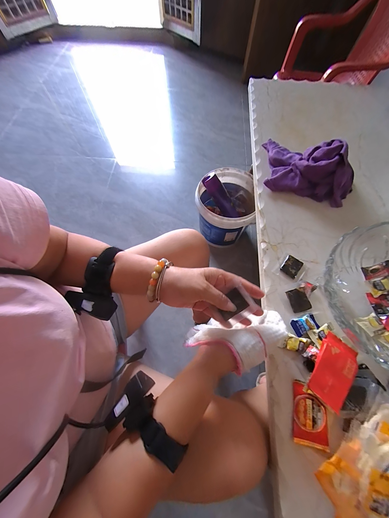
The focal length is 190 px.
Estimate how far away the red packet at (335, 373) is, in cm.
29.4
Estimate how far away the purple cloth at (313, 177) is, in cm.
45.8
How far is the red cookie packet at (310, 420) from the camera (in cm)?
29.1
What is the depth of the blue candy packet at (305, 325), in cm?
34.0
